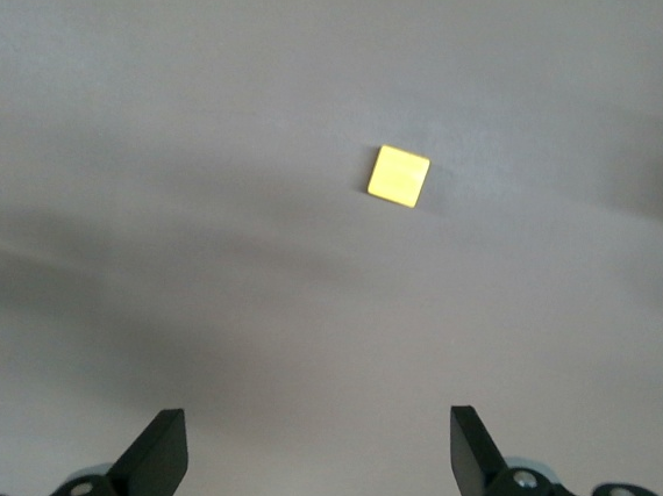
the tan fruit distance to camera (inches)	No tan fruit in view.
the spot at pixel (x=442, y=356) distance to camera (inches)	20.5
